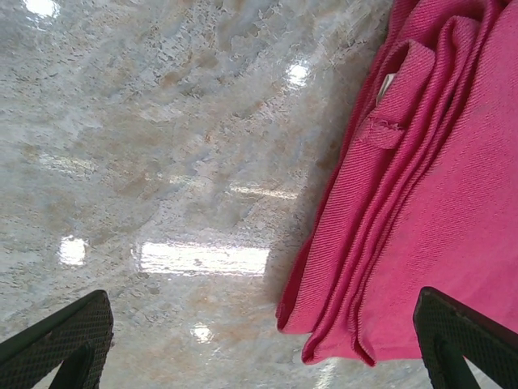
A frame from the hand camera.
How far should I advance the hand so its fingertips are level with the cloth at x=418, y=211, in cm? 7.2 centimeters in the pointing direction.
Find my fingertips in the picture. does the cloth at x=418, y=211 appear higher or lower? The cloth at x=418, y=211 is higher in the picture.
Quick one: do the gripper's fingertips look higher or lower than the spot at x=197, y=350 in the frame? In the frame, the gripper's fingertips appear higher than the spot at x=197, y=350.
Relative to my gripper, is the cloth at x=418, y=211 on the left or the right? I'd say right.
